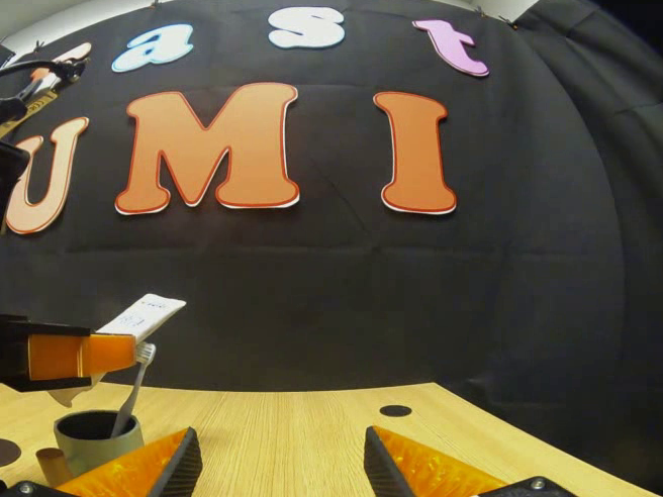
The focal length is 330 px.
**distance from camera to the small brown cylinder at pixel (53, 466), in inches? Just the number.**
3.7

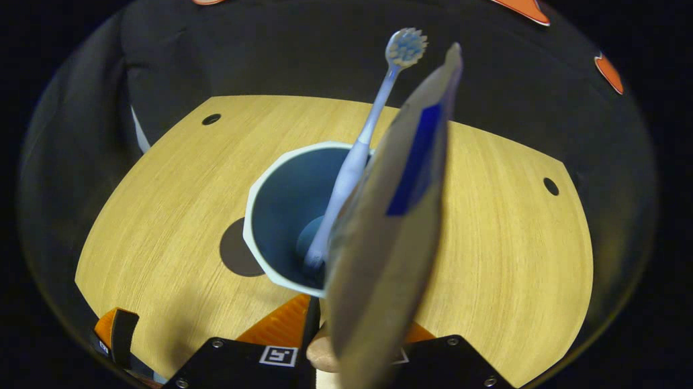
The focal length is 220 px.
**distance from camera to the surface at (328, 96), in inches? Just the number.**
17.3

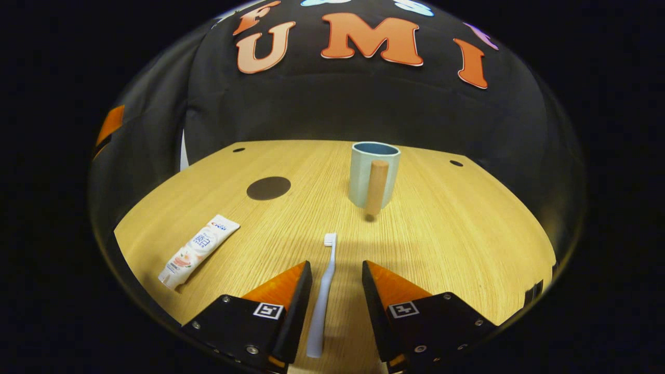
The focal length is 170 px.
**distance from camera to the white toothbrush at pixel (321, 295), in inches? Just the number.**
4.8

